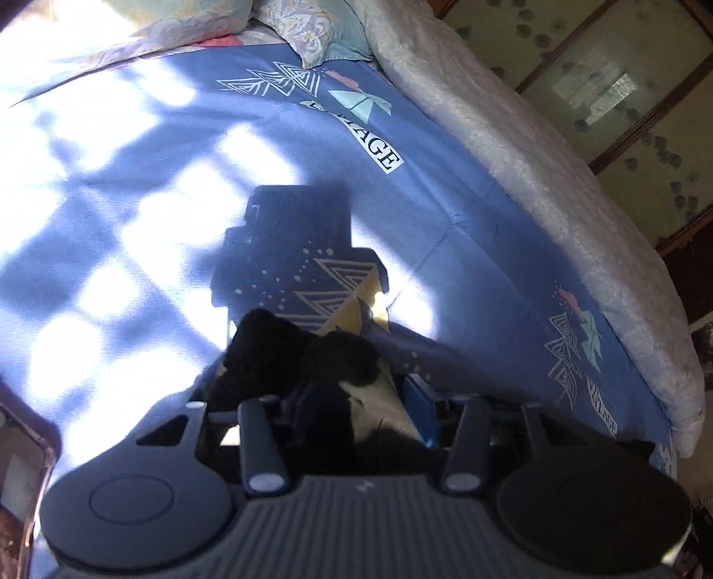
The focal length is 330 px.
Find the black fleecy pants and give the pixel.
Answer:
[285, 356]

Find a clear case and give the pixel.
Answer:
[22, 450]

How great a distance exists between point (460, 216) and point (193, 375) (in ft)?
1.294

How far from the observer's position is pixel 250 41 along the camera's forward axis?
1.398 feet

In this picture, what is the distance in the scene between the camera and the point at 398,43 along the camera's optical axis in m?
0.577

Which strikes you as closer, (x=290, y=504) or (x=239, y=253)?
(x=290, y=504)

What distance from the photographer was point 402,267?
33.4 centimetres

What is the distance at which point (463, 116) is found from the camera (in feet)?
1.906

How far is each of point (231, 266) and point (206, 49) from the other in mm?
418

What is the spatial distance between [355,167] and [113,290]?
296 mm

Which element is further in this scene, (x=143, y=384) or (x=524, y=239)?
(x=524, y=239)

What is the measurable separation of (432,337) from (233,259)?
19.0 cm

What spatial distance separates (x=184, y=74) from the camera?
12.19 inches

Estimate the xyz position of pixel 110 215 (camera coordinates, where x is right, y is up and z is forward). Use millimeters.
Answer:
(-199, 72, 197)

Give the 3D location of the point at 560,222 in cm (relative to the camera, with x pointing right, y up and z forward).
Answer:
(39.5, 17.5, 58.3)

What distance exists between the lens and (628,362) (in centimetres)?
60.2

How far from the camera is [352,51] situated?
580mm

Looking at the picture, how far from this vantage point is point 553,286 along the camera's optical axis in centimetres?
52.2
